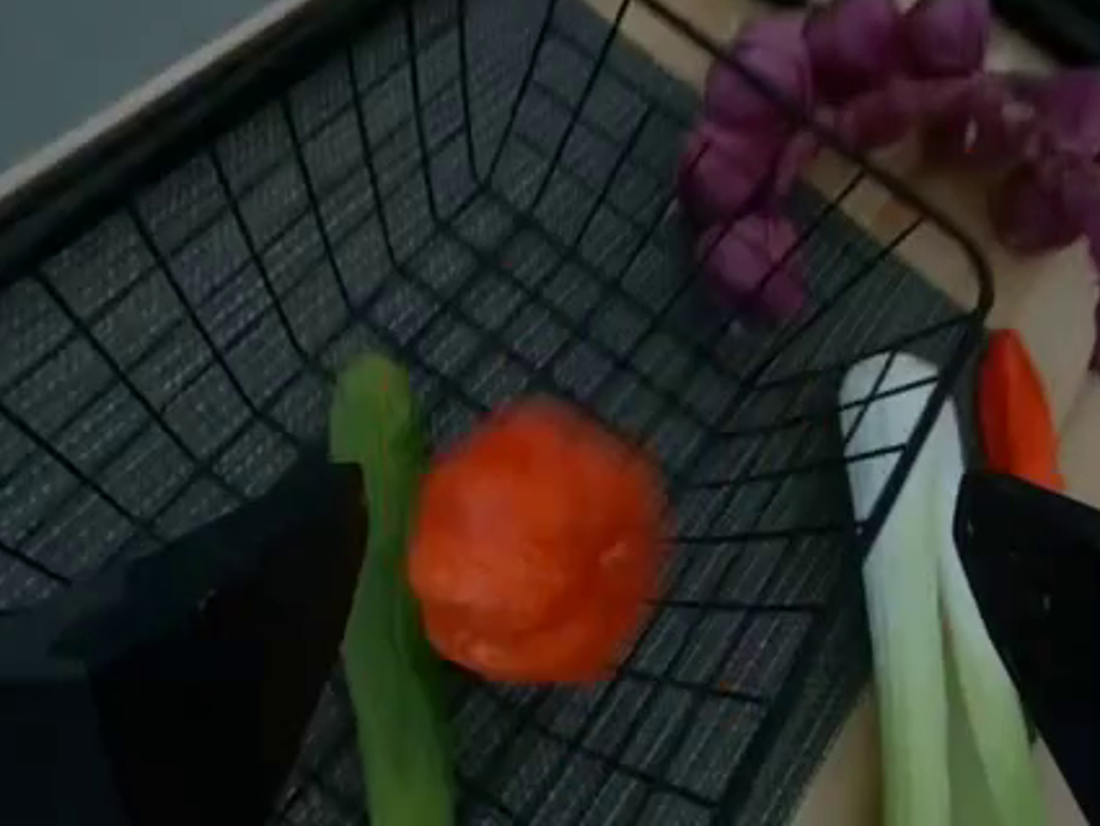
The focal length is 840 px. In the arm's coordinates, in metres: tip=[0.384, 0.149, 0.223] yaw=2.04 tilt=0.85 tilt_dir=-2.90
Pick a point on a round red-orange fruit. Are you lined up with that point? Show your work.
Round red-orange fruit: at (539, 545)
Spot straight below the gripper: (526, 650)
Gap right in the image ≈ 0.000 m
Gap up in the image ≈ 0.024 m
Image right, in the arm's axes = (cos(yaw), sin(yaw)) = (cos(2.04), sin(2.04)) = (-0.452, 0.892)
Image up, in the arm's axes = (-sin(yaw), cos(yaw)) = (-0.892, -0.452)
Move = gap right · image right + gap up · image up = 0.000 · (-0.452, 0.892) + 0.024 · (-0.892, -0.452) = (-0.021, -0.011) m
Target = tip + move = (0.384, 0.149) + (-0.021, -0.011) = (0.363, 0.138) m
Length of the move = √((-0.021)² + (-0.011)²) = 0.024 m
Lined up (within 0.02 m)? 0.024 ≥ 0.02, so no
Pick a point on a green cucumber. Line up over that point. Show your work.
Green cucumber: at (384, 594)
Spot straight below the gripper: (526, 650)
Gap right in the image ≈ -0.036 m
Gap up in the image ≈ 0.028 m
Image right, in the arm's axes = (cos(yaw), sin(yaw)) = (cos(2.04), sin(2.04)) = (-0.452, 0.892)
Image up, in the arm's axes = (-sin(yaw), cos(yaw)) = (-0.892, -0.452)
Move = gap right · image right + gap up · image up = -0.036 · (-0.452, 0.892) + 0.028 · (-0.892, -0.452) = (-0.009, -0.045) m
Target = tip + move = (0.384, 0.149) + (-0.009, -0.045) = (0.375, 0.104) m
Length of the move = √((-0.009)² + (-0.045)²) = 0.046 m
Already lined up (within 0.02 m)? 0.046 ≥ 0.02, so no
